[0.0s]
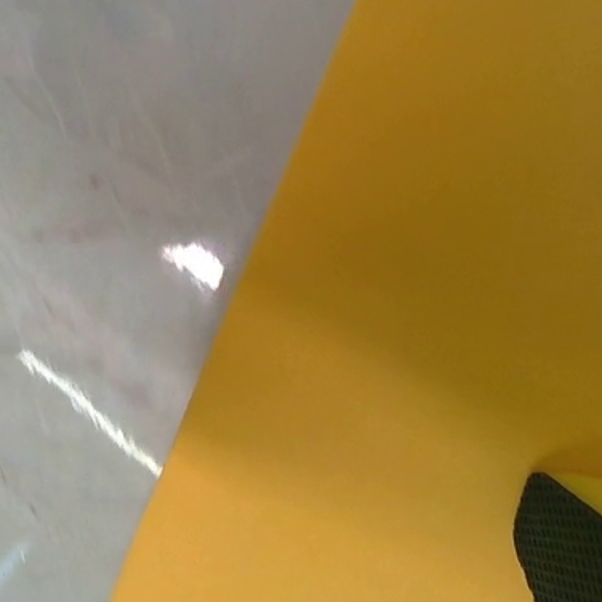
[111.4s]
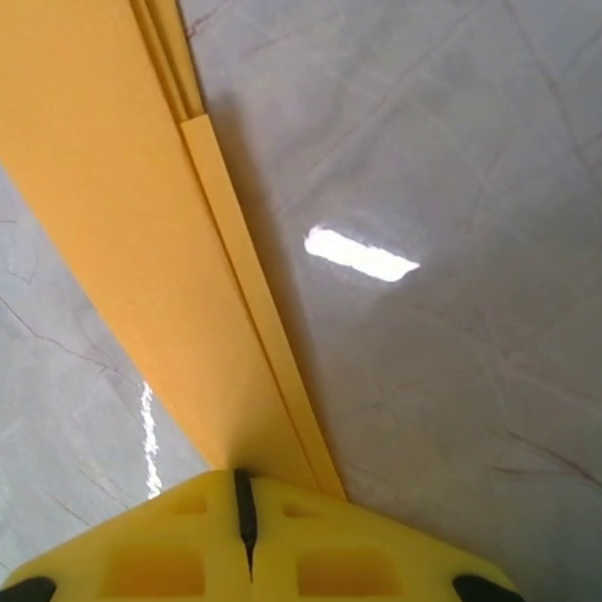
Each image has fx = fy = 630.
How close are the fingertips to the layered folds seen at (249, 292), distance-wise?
The separation between the fingertips and the layered folds seen at (249, 292) measures 1.5 inches.

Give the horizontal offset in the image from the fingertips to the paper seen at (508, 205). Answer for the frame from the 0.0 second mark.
Compared with the fingertips, the paper seen at (508, 205) sits off to the side by 1.3 inches to the right.

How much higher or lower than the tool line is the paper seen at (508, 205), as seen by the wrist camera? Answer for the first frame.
For the arm to point straight at the paper seen at (508, 205), its up/down shift in the gripper's own frame is 1.7 inches up.

